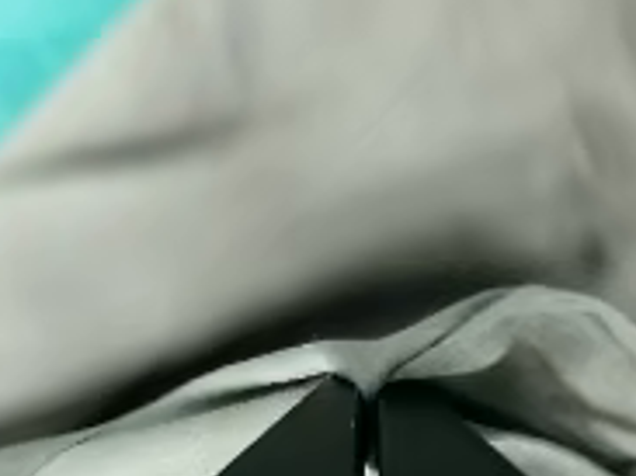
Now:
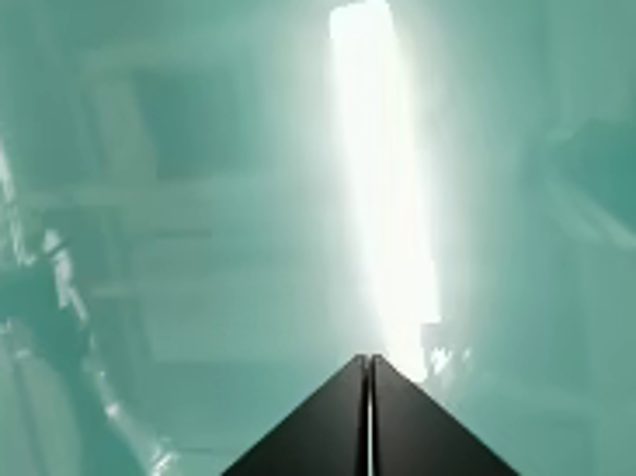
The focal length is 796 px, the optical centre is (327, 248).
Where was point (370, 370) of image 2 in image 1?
on the gripper
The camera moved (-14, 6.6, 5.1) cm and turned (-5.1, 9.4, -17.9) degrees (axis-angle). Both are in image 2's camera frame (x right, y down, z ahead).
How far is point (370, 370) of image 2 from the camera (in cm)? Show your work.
Match in image 1: it moves with the camera, so can't triangulate
Depth by eye ≈ 18.4 cm
